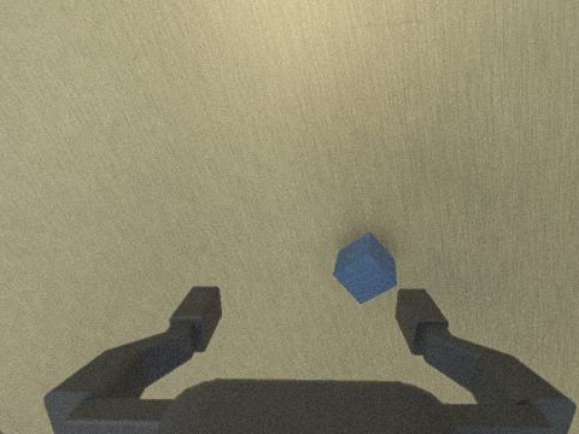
Which of the two, the block seen at (366, 269) or the spot at pixel (341, 16), is further from the camera?
the block seen at (366, 269)
camera to the spot at pixel (41, 261) distance pls
approximately 32.6 cm
How far would I have to move to get from the spot at pixel (41, 261) to the block seen at (366, 269) in a straight line?
approximately 33.9 cm
Is the spot at pixel (272, 347) less than 20 cm away from where the picture was taken?
no
What depth would a depth sensor at the camera report for the spot at pixel (144, 157)?
approximately 23.4 cm
